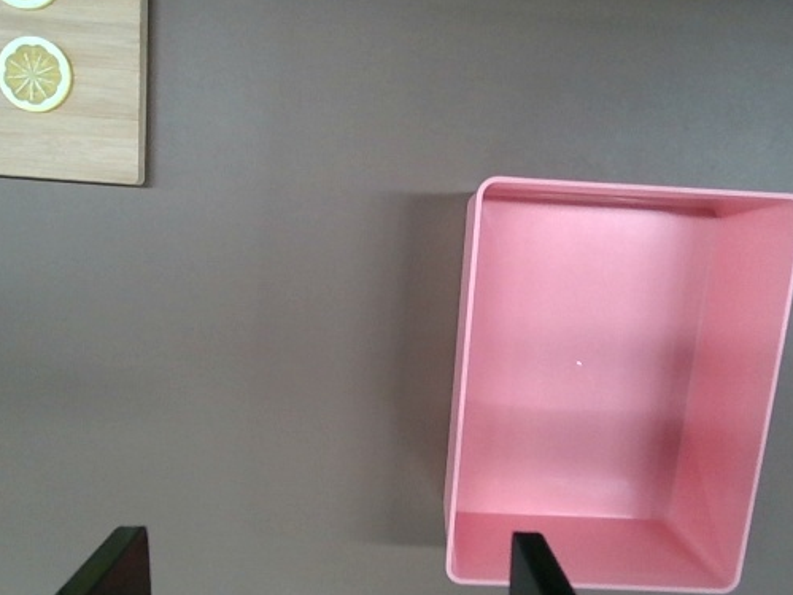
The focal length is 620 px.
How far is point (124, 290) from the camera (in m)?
0.55
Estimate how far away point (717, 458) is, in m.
0.53
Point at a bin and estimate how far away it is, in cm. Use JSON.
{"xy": [612, 396], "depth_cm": 57.1}
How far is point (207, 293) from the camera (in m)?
0.55
